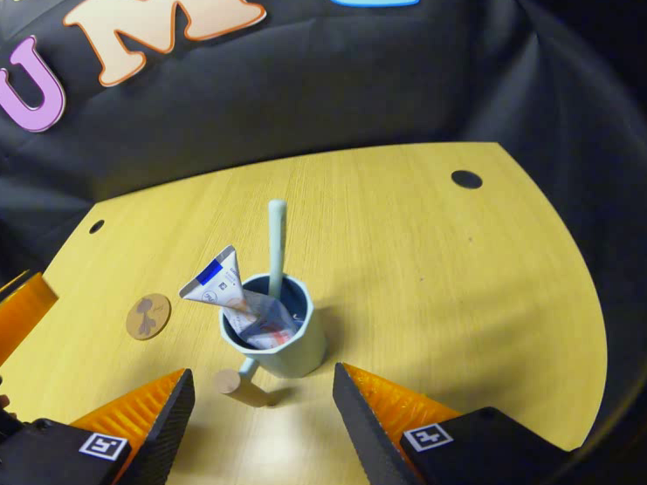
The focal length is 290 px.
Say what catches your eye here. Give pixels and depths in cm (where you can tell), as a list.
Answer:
- cup (278, 339)
- toothbrush (275, 243): 21.1 cm
- coaster (148, 316): 32.9 cm
- toothpaste (235, 295): 16.8 cm

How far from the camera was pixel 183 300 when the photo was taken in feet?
1.141

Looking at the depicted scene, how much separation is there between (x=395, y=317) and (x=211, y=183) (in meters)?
0.490

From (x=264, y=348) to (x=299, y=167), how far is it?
0.427 m

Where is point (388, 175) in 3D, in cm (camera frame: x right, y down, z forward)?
(11.8, -13.2, 47.7)

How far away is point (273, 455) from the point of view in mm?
191

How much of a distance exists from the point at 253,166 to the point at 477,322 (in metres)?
0.539

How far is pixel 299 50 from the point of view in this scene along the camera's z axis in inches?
15.03

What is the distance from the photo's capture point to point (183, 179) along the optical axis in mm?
621

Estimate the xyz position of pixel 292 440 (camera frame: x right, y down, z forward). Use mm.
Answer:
(-17, 210, 203)

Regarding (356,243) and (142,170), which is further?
(142,170)

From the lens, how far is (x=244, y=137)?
20.62 inches

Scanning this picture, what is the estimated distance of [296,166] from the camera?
1.806 feet

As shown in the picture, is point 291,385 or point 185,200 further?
point 185,200

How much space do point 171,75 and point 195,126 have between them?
14.0 centimetres

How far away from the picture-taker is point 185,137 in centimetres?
50.8

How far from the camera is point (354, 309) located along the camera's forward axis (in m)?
0.305

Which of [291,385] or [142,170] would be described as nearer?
[291,385]
